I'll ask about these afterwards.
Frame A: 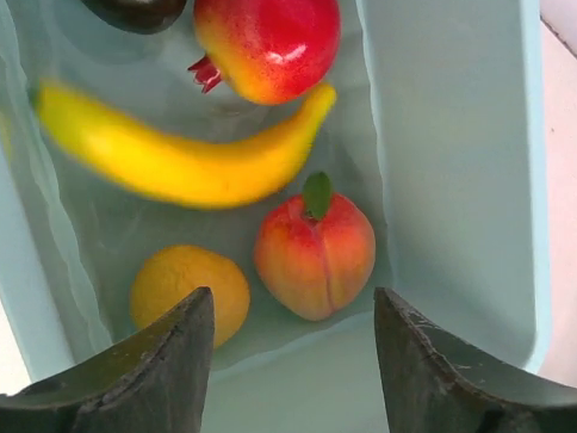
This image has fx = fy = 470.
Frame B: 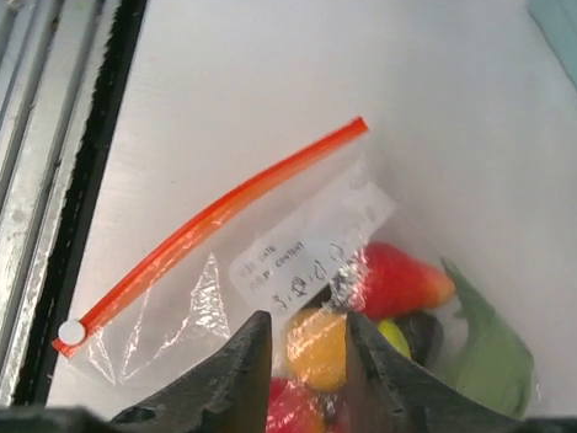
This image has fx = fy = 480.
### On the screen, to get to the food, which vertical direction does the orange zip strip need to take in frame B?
down

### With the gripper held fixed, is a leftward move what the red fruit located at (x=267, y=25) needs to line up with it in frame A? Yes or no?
no

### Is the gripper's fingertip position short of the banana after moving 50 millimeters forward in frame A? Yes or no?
yes

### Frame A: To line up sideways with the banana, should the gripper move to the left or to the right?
left

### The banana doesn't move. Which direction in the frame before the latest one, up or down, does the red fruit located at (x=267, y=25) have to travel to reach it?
down

